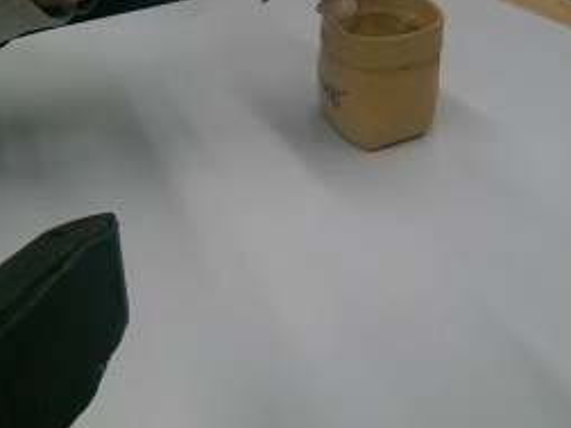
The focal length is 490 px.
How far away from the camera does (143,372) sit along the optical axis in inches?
8.54

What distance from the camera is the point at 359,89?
0.285m

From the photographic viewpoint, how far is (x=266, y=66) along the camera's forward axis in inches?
15.98

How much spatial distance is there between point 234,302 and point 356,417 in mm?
78

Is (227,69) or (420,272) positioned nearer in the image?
(420,272)

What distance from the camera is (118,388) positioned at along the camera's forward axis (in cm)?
21.3

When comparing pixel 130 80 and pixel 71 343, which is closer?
pixel 71 343

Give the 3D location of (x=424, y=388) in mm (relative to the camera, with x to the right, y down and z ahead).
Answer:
(57, 71, 199)

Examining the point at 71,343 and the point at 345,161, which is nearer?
the point at 71,343

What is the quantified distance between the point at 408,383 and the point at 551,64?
30.2 centimetres

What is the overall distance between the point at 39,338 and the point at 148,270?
0.198 m

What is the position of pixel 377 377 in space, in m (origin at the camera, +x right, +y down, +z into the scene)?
(0.038, 0.068, 0.205)

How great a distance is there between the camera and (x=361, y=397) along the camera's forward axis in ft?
0.655

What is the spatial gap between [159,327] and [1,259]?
4.19 inches

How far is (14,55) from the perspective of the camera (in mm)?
455

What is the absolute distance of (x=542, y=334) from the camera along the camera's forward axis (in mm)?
211

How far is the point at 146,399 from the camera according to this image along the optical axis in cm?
20.8

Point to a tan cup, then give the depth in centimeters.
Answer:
[379,64], 26.9 centimeters
